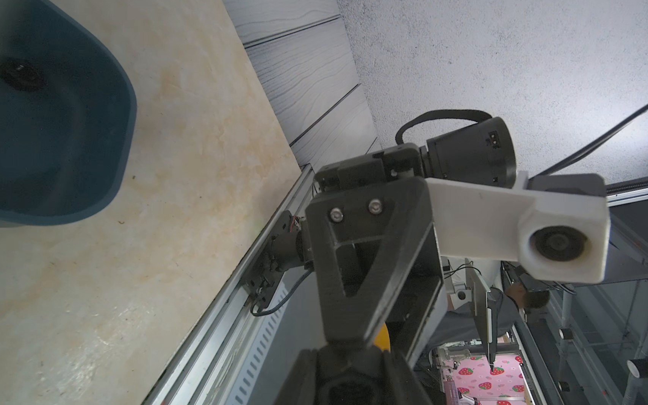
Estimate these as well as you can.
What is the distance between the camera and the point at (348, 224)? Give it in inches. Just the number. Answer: 5.0
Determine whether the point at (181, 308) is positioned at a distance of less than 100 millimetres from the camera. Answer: no
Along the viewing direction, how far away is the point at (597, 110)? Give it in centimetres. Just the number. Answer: 54.6
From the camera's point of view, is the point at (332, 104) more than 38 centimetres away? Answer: yes
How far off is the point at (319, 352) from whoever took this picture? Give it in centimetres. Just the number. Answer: 8.7
